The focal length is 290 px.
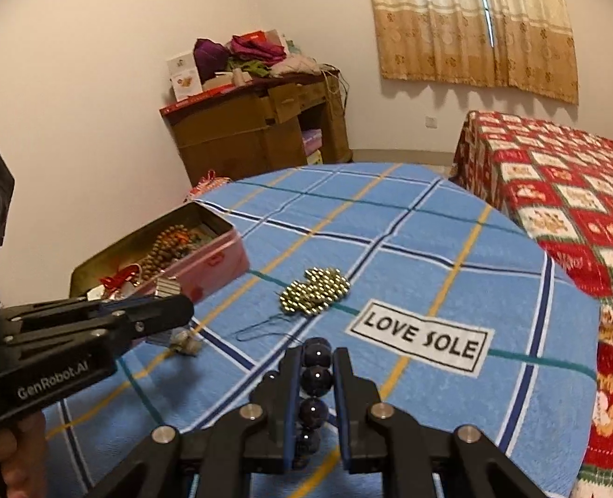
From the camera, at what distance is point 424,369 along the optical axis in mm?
152

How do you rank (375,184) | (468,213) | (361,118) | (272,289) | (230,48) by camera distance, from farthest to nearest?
(361,118) → (230,48) → (375,184) → (468,213) → (272,289)

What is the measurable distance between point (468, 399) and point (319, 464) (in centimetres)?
8.9

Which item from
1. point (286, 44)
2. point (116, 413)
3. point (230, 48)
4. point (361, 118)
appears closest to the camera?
point (116, 413)

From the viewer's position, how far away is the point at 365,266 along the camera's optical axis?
0.246m

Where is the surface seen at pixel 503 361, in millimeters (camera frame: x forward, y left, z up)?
(130, -117, -62)

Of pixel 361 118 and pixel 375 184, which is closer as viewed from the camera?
pixel 375 184

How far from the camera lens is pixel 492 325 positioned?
0.153m

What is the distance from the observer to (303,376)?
10.9 cm

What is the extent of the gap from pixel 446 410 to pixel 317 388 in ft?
0.265

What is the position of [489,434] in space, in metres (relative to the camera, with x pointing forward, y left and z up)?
(0.099, -0.093, -0.090)

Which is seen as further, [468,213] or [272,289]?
[468,213]

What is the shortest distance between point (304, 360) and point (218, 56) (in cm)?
157.0

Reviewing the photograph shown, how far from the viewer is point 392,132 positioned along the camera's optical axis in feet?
6.661

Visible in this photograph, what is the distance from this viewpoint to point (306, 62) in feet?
4.581

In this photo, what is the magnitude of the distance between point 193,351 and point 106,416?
0.313 feet

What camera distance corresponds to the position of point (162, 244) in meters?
0.319

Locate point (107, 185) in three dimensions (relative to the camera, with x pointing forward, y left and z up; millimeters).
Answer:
(1047, 894, 316)

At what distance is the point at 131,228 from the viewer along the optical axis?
1195mm

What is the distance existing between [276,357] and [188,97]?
143.9cm

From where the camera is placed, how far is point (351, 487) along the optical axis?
101 mm

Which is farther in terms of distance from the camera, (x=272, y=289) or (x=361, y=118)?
(x=361, y=118)

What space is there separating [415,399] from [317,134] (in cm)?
174.5
